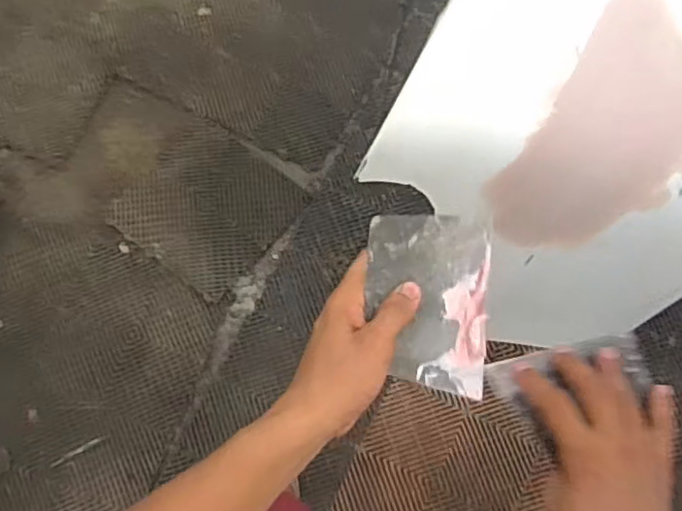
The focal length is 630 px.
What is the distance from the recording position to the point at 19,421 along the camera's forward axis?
1.513 m

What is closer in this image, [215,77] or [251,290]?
[251,290]

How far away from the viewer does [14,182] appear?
1.765m

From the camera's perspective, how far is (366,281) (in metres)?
0.483

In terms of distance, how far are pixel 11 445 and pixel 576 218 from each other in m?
1.371

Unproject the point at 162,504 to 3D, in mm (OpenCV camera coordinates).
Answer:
(-117, 163, 396)

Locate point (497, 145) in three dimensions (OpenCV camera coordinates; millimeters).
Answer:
(186, -127, 780)

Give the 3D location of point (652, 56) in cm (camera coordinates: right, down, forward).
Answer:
(35.3, -22.1, 75.6)

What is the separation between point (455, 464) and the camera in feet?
4.744

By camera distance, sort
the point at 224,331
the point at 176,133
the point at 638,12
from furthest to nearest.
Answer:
the point at 176,133
the point at 224,331
the point at 638,12

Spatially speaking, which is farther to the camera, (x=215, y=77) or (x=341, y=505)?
(x=215, y=77)

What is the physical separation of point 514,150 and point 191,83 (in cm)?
131.0

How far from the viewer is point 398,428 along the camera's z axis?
1.472 metres

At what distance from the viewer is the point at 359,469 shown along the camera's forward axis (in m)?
1.440

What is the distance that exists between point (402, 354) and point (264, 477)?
5.37 inches

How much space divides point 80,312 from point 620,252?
4.255ft

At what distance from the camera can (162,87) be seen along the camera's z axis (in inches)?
73.53

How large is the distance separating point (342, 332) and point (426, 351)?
0.235 ft

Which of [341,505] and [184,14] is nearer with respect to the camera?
[341,505]

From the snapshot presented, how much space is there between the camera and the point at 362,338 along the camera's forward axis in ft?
1.458

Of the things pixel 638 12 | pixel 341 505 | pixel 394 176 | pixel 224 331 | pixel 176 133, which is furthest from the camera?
pixel 176 133

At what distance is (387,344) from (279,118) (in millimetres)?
1485

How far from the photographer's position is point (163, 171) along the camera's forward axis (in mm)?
1768
